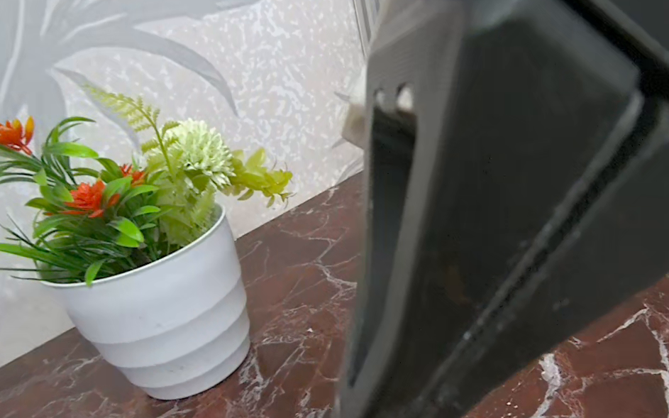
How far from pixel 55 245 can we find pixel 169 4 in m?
0.347

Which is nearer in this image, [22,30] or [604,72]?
[604,72]

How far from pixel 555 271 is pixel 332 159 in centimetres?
71.6

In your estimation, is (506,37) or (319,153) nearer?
(506,37)

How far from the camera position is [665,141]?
0.162ft

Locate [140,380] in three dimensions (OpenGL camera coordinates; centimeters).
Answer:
(-14.4, -12.5, -38.8)

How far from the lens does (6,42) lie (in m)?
0.534

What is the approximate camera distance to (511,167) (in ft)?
0.173

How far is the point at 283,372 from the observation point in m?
0.391

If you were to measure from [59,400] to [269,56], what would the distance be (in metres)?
0.445

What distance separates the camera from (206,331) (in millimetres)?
375

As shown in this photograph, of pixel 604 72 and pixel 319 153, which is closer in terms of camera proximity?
pixel 604 72

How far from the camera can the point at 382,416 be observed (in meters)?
0.074

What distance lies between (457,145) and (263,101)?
65.9cm

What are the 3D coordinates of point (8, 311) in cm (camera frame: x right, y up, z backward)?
(-31.5, -10.2, -54.5)

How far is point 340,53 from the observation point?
2.490 ft

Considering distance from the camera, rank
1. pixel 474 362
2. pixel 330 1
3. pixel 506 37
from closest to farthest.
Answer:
pixel 506 37, pixel 474 362, pixel 330 1

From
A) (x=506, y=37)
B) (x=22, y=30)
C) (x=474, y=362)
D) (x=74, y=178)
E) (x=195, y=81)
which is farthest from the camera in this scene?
(x=195, y=81)

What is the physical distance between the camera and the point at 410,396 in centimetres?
7.1

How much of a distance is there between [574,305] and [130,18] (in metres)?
0.614

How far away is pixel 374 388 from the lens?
73 millimetres

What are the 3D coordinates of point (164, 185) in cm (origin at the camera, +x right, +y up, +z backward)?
(-11.6, 1.2, -38.5)

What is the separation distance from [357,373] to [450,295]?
0.034 metres
